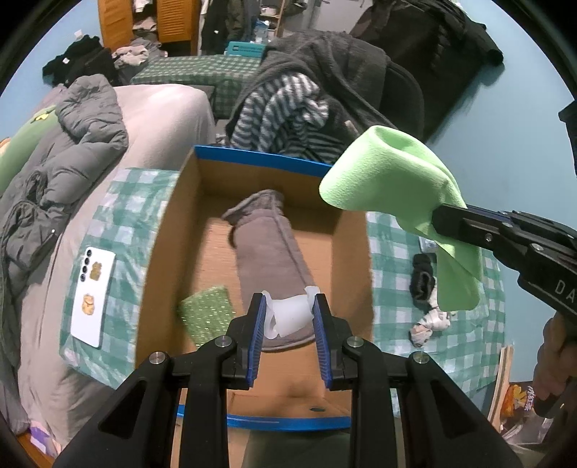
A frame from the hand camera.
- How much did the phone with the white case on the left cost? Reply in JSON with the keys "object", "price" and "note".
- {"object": "phone with white case", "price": null, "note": "I can't tell the price from the photo."}
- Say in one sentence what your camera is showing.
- My gripper is over an open cardboard box holding a few cloth items, on a green checked cloth in a cluttered room, while another black gripper tool holds a light green cloth at the right.
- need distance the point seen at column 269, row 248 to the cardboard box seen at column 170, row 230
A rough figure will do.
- 12 cm
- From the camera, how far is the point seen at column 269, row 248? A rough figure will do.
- 27 cm
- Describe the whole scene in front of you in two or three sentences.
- An open cardboard box with blue edging sits on a green and white checked cloth, with a grey-brown cloth item, a small green piece and something white inside it. A bed with a grey cover is on the left, and a chair draped with dark and striped clothes is behind the box. On the right, a hand is by a black gripper tool that holds a light green cloth.
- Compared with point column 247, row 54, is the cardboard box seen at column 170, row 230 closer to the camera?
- yep
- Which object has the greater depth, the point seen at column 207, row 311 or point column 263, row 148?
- point column 263, row 148
